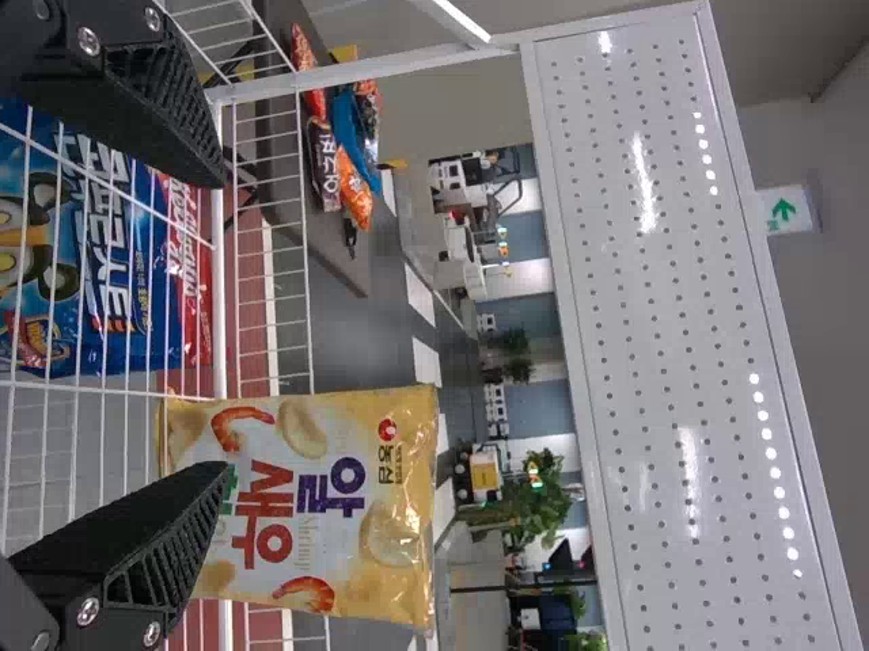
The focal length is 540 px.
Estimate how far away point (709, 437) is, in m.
0.454
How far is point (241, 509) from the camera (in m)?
0.411
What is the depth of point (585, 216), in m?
0.499
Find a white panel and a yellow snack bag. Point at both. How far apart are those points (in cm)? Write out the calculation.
White panel: pixel (666, 353), depth ~ 47.2 cm
Yellow snack bag: pixel (312, 509), depth ~ 40.7 cm
Gap in the image plane ~ 31.8 cm
Depth gap = 47.2 - 40.7 = 6.5 cm
Straight-line distance = sqrt(gap in the image plane**2 + depth gap**2) = sqrt(31.8**2 + 6.5**2) = 32.5 cm
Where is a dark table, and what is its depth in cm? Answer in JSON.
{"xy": [341, 265], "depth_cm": 158.3}
